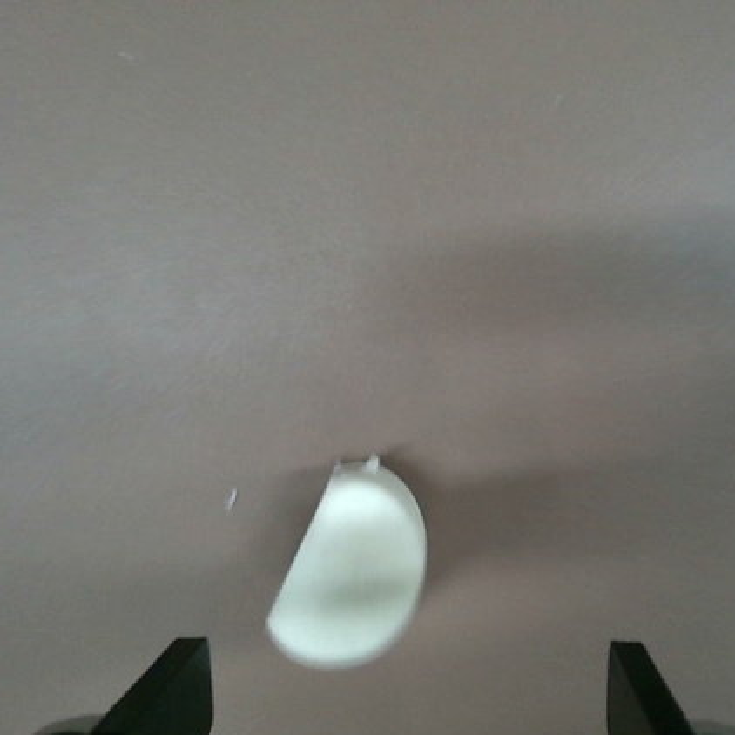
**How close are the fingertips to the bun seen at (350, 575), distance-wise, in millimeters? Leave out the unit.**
57

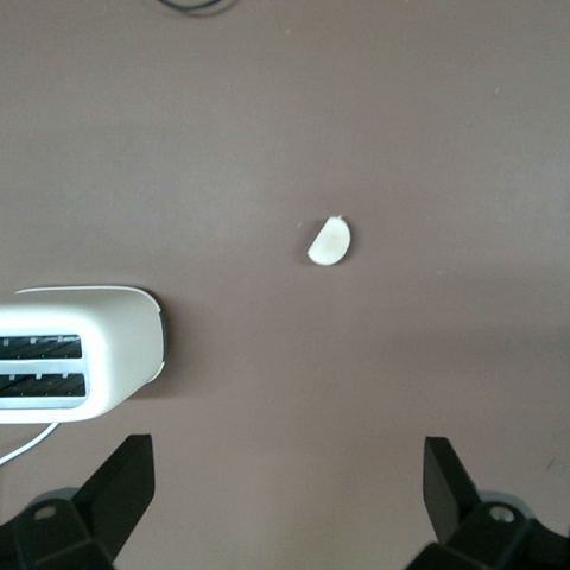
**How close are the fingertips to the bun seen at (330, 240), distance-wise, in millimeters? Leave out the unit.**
444

